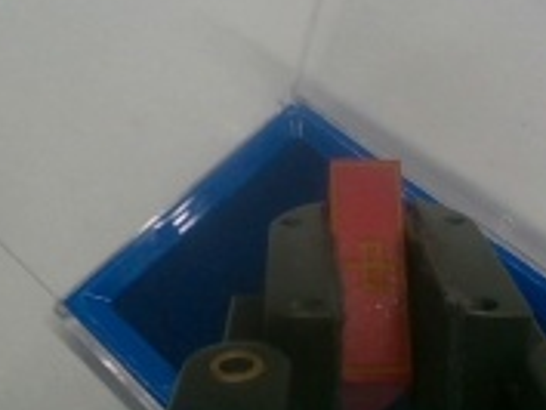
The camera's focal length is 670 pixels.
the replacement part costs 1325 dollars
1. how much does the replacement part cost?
1325 dollars
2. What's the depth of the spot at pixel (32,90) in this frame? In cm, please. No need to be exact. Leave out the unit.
22
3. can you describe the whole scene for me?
a dark gripper is seen from above with a red block between its jaws. below it is a blue box with clear edges, sitting on a pale surface with thin lines running across it.
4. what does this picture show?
a dark gripper holds a red block over a blue container with clear edges.
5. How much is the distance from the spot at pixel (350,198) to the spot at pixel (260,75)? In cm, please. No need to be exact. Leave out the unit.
12
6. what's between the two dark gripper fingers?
a red block
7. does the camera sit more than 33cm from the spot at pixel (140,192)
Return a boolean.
False
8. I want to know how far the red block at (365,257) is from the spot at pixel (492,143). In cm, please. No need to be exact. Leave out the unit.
12
